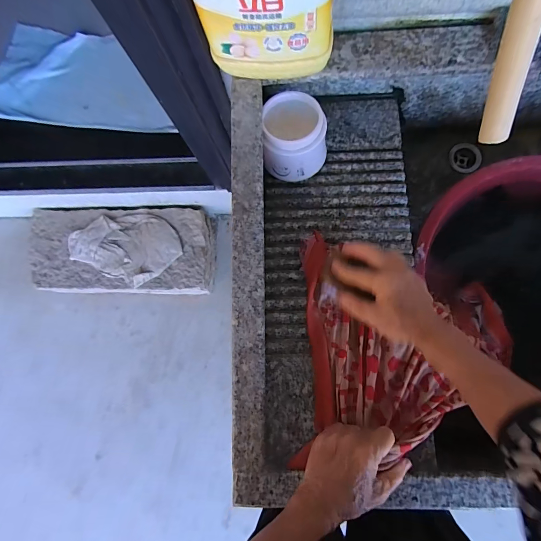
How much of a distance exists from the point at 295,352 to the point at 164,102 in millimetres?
507

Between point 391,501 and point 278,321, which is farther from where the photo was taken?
point 278,321

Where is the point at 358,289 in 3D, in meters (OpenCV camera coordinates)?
(0.102, 0.023, 0.382)

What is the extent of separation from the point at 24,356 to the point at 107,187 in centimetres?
70.2

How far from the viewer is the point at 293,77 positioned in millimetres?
452

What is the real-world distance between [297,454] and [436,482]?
0.526 feet

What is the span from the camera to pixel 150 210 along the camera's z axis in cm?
114.8

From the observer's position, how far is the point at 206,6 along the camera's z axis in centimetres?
35.9

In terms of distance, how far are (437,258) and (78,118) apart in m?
1.122

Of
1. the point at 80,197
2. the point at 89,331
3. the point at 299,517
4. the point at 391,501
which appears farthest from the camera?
the point at 89,331

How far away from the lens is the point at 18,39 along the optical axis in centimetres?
113.8

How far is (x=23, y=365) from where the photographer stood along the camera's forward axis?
4.105 ft

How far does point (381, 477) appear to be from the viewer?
1.110 feet

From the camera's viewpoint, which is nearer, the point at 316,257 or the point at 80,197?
the point at 316,257

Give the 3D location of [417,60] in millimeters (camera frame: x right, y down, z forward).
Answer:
(193, -270, 446)

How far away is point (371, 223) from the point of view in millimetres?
492

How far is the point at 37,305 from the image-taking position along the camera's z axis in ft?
4.053

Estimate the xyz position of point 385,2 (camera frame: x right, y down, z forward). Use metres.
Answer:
(0.140, -0.322, 0.423)

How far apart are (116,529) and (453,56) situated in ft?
5.072

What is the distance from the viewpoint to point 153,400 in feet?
3.874

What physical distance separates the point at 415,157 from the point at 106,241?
37.49 inches

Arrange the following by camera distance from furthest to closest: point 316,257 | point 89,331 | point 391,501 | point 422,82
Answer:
1. point 89,331
2. point 422,82
3. point 316,257
4. point 391,501

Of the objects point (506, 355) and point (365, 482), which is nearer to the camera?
point (365, 482)
